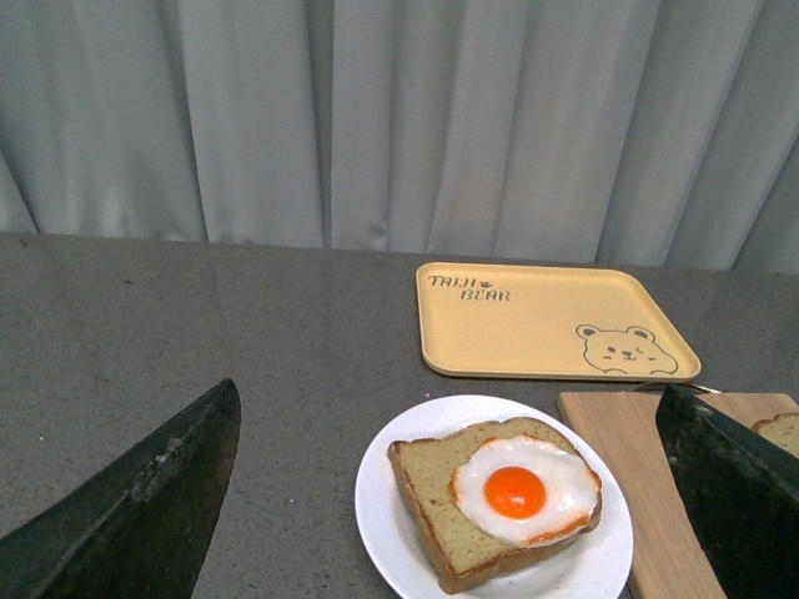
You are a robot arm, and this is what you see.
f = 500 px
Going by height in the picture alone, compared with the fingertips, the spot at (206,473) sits lower.
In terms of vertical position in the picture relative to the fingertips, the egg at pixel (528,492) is further down.
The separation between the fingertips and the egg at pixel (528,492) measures 259 mm.
